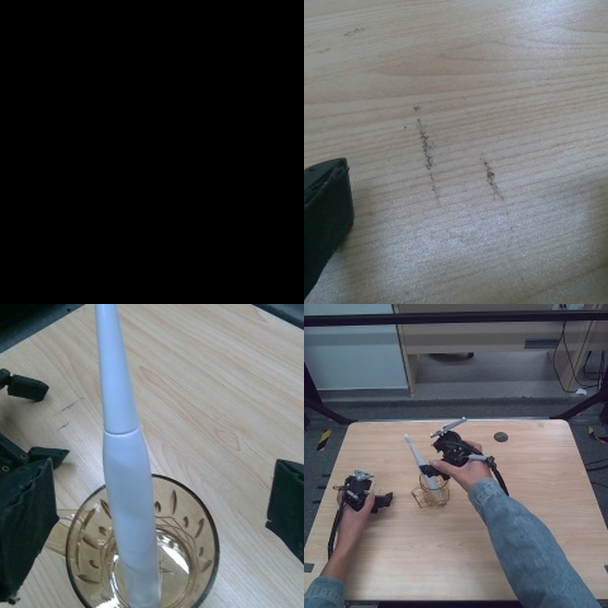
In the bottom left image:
> Can you tell how far the white toothbrush-like handle at column 123, row 456 is from the camera?
(A) 4.8 inches (B) 17.1 inches (C) 9.0 inches (D) 32.3 inches
A
> Does the camera see the spot at column 208, row 376 from a shorter distance than the spot at column 8, row 506?
(A) No (B) Yes
A
> Compute the depth of the spot at column 146, row 356 in camera coordinates.
(A) 13.6 inches (B) 7.0 inches
A
> Please tell me the depth of the spot at column 166, row 365 as seen from the camera.
(A) 18.6 inches (B) 13.2 inches
B
> The spot at column 16, row 491 closer than 2 inches to the lens?
(A) Yes (B) No
B
> In this picture, how far from the camera is the spot at column 211, row 319?
(A) 14.5 inches (B) 21.0 inches
A
> Depth reading at the spot at column 77, row 478?
(A) 16.5 inches (B) 10.6 inches (C) 25.7 inches
B
